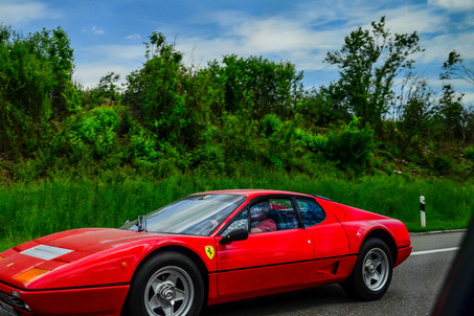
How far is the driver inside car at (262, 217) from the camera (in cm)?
502.7
